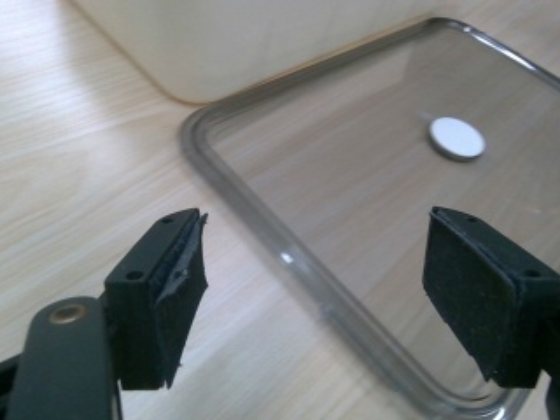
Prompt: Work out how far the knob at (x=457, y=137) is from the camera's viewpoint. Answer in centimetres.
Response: 24.8 cm

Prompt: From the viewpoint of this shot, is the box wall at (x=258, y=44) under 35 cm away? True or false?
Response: true

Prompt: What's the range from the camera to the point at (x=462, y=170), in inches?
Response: 9.2 in

